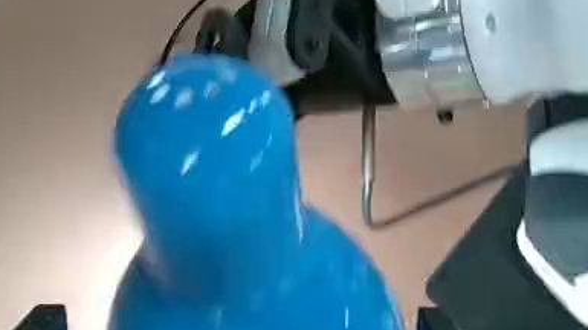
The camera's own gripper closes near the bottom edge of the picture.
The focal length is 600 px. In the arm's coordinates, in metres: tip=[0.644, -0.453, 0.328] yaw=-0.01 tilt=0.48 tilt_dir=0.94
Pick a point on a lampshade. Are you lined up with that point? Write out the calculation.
Lampshade: pixel (245, 284)
Where the gripper would land: (246, 314)
Gap right in the picture ≈ -0.002 m
Gap up in the picture ≈ 0.008 m
Picture right, in the arm's axes = (cos(yaw), sin(yaw)) = (cos(-0.01), sin(-0.01)) = (1.000, -0.010)
Picture up, in the arm's axes = (-sin(yaw), cos(yaw)) = (0.010, 1.000)
Move = gap right × picture right + gap up × picture up = -0.002 × (1.000, -0.010) + 0.008 × (0.010, 1.000) = (-0.002, 0.008) m
Goal = tip + move = (0.644, -0.453) + (-0.002, 0.008) = (0.642, -0.445) m
Distance to move = √((-0.002)² + 0.008²) = 0.008 m
Lined up (within 0.02 m)? 0.008 < 0.02, so yes
